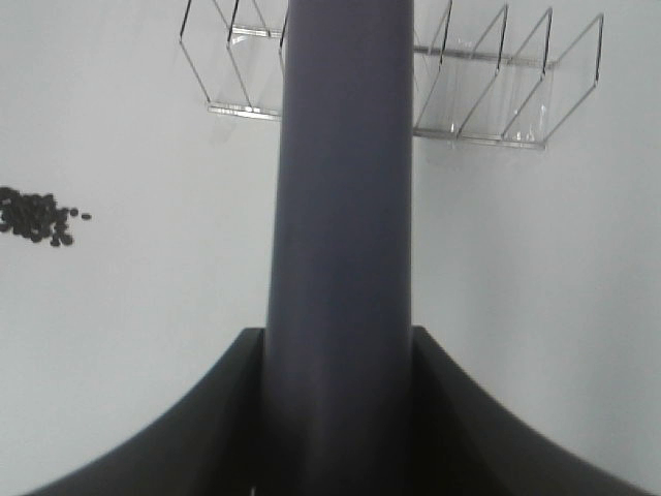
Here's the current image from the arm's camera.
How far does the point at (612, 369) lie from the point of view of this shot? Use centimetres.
41.7 cm.
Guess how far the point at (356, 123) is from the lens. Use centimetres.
9.7 cm.
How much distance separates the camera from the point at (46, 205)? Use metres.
0.450 m.
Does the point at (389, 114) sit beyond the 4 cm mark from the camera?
Yes.
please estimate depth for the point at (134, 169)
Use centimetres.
45.4 cm.
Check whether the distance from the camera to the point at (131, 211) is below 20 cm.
No.
